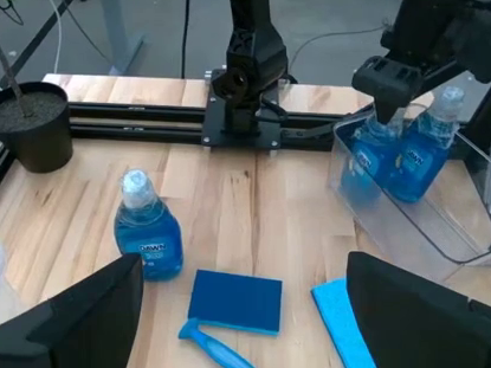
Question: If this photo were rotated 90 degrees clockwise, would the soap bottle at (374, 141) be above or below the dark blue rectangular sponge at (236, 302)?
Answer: below

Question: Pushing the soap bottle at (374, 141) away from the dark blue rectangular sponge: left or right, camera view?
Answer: right

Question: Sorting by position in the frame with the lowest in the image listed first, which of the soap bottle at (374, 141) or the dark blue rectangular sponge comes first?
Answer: the dark blue rectangular sponge

